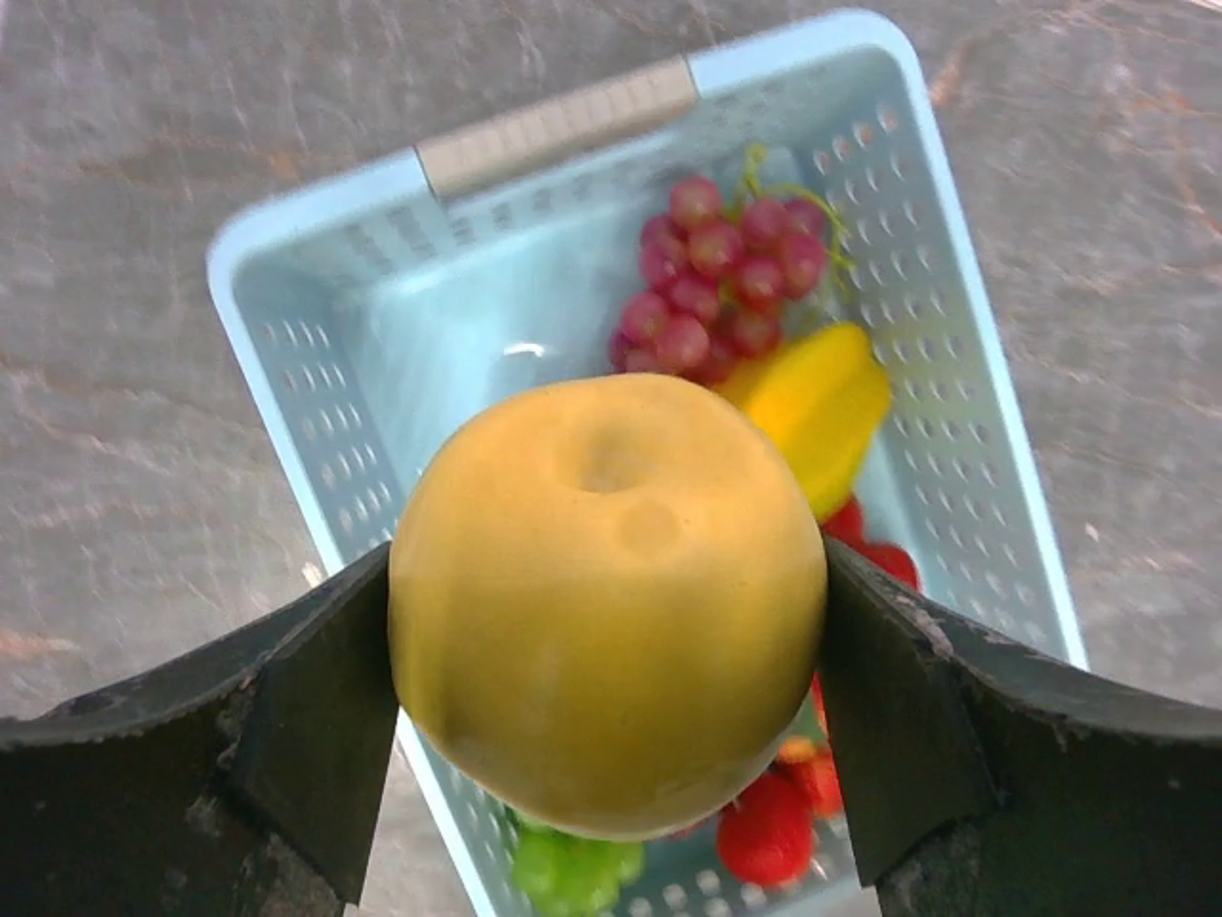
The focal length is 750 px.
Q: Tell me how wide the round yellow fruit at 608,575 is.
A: 6.8 cm
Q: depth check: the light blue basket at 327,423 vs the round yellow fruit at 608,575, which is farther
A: the light blue basket
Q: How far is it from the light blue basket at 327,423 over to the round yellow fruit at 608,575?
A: 16.4 cm
